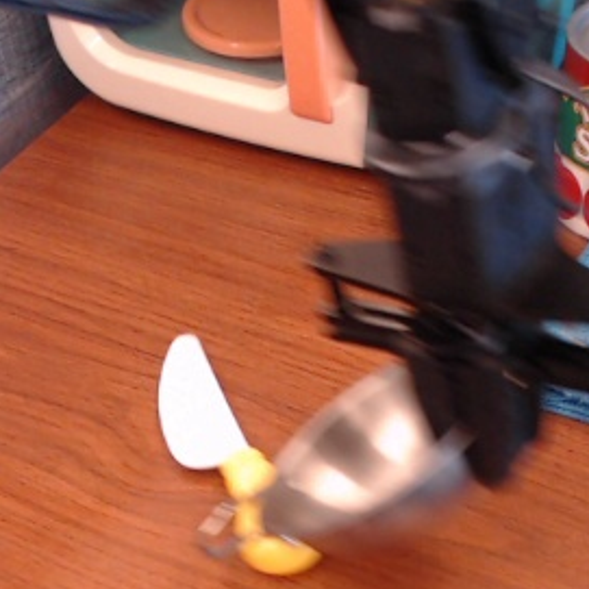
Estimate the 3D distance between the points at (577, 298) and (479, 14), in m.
0.077
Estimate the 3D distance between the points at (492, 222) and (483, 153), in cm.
2.2
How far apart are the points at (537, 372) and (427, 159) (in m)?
0.072
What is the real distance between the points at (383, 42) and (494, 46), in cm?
2.6
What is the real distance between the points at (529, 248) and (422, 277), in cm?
3.0
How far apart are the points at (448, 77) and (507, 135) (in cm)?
2.2
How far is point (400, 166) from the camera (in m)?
0.321
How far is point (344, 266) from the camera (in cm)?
37.6
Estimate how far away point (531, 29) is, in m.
0.315
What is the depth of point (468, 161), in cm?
31.6
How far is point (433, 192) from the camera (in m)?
0.332
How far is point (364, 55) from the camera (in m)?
0.316
